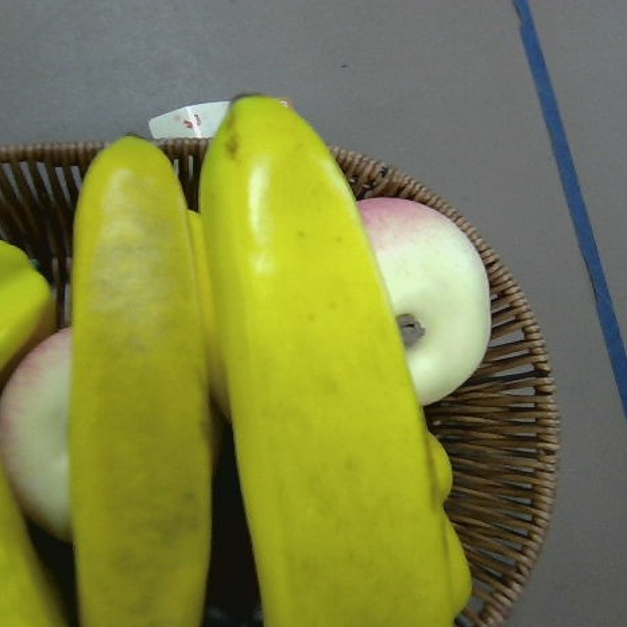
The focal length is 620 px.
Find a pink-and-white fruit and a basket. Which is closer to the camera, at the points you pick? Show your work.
Pink-and-white fruit: at (432, 269), depth ≈ 21.3 cm
Basket: at (12, 194), depth ≈ 24.6 cm
Comparison: 21.3 < 24.6
Closer to the camera: pink-and-white fruit
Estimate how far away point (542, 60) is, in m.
0.34
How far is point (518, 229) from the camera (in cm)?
32.2
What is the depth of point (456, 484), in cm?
27.5
